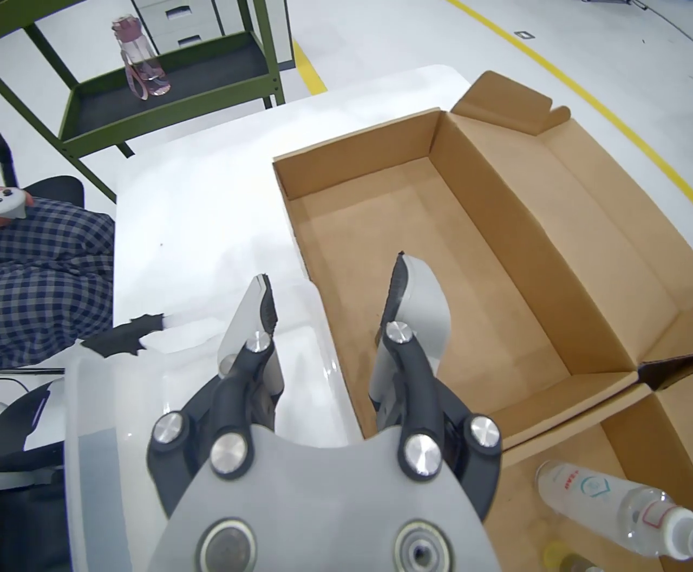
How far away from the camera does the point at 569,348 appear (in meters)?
0.226

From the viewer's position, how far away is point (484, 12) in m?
1.814

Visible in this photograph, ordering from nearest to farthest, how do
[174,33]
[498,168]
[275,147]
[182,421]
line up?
[182,421] < [498,168] < [275,147] < [174,33]

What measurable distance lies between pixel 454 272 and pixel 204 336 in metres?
0.261

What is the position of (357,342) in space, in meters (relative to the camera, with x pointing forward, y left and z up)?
(0.264, -0.021, -0.070)

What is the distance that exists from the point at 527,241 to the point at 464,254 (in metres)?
0.064

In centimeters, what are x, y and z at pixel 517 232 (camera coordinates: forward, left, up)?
(24.8, -18.1, 4.1)

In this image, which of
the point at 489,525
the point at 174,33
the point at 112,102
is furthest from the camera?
the point at 174,33

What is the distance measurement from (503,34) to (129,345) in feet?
8.635

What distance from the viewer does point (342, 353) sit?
0.261m

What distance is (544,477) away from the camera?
0.197m

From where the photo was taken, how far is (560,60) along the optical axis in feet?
4.900

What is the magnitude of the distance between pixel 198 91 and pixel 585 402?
1.097 meters

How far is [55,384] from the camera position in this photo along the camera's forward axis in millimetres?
813

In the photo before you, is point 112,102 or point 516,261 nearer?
point 516,261

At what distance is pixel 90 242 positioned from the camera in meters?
0.483

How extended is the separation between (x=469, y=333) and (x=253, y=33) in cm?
118.7

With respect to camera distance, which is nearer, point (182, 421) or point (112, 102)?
point (182, 421)

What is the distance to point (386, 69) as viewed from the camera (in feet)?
4.852

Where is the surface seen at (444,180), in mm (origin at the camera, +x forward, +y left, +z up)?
(333, -141, 122)

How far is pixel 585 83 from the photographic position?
1.381 m

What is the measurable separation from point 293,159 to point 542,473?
1.271ft

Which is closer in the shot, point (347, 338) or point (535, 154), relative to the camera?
point (347, 338)
